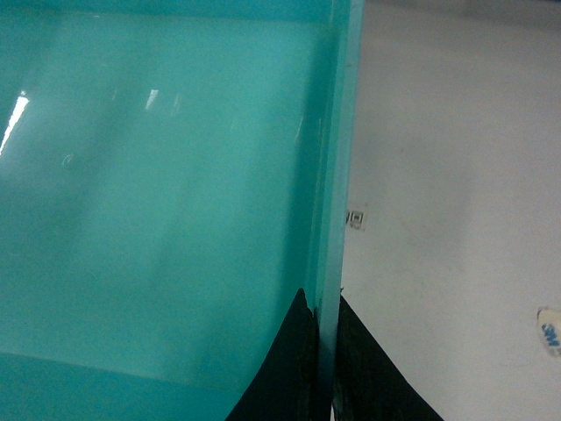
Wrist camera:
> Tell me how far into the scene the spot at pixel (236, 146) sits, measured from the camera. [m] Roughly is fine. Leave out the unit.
0.21
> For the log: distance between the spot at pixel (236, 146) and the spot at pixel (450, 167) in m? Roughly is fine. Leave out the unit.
0.15
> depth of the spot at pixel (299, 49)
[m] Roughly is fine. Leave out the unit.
0.22
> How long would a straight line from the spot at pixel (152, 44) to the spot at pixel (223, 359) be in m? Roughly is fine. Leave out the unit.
0.20
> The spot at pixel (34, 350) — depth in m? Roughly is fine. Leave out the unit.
0.19
